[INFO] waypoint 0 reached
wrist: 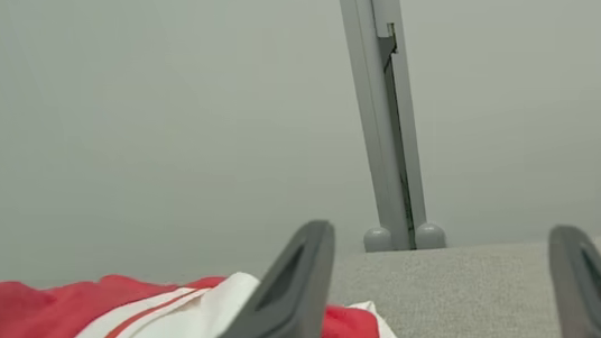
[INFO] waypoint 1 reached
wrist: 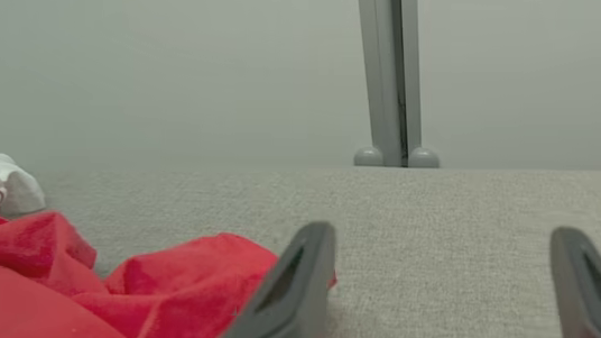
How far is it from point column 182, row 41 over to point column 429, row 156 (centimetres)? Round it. 32 centimeters
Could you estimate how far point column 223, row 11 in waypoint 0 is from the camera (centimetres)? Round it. 68 centimeters
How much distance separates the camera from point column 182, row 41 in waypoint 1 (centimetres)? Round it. 71 centimeters
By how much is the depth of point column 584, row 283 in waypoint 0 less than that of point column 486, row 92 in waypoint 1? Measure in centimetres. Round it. 54 centimeters
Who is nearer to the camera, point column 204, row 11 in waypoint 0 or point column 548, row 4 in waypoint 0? point column 548, row 4 in waypoint 0
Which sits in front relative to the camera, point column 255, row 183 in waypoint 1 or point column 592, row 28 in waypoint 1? point column 255, row 183 in waypoint 1
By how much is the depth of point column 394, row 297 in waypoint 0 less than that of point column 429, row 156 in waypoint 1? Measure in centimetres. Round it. 32 centimeters
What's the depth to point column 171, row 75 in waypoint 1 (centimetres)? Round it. 74 centimeters
